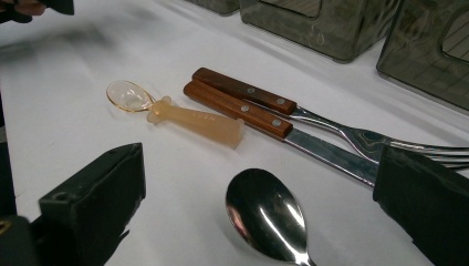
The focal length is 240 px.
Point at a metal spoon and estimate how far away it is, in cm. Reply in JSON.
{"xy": [262, 207], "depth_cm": 12.1}
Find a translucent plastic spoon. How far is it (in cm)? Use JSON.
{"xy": [221, 129], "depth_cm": 16.4}
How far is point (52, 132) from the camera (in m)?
0.21
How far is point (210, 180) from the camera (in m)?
0.15
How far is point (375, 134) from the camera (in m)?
0.15
